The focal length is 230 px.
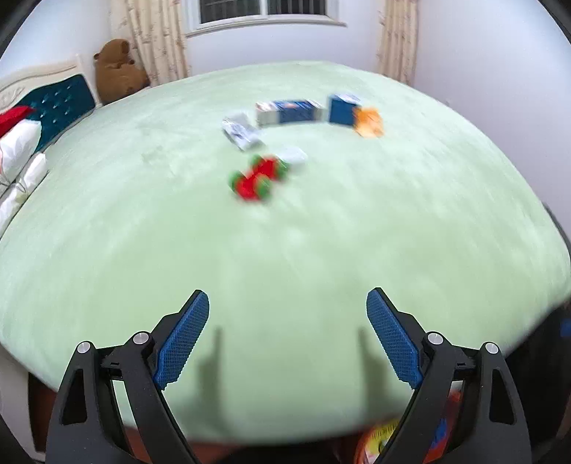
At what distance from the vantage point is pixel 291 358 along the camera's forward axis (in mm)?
131

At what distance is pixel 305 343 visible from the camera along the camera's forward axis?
13.5cm

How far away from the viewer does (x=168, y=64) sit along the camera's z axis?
1.496 m

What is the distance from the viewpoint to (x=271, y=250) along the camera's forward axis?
180mm

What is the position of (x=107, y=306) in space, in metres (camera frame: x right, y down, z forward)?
(-0.162, 0.067, 0.151)

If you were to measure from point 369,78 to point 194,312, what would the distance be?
1.051 metres

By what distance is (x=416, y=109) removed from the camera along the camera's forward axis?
0.464m

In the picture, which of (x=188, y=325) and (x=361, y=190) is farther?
(x=361, y=190)

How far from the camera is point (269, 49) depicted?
5.347 ft

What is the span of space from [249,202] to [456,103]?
2.101m

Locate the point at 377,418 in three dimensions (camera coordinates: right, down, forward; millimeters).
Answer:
(58, 118, 98)

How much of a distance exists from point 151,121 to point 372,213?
0.635 m

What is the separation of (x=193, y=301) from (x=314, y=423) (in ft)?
0.343

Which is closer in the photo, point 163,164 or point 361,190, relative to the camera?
point 361,190

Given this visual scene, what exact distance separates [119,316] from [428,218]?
300 mm

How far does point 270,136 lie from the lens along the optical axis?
1.079 feet

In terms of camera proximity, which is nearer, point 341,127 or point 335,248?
point 335,248

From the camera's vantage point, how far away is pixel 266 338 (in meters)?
0.140

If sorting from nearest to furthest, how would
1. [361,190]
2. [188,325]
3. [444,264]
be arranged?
[188,325]
[444,264]
[361,190]

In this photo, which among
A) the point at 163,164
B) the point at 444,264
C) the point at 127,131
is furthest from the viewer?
the point at 127,131

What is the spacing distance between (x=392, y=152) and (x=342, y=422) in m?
0.313

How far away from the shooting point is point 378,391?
0.111 metres

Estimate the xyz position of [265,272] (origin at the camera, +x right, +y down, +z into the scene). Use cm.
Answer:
(-1.5, 3.0, 16.8)
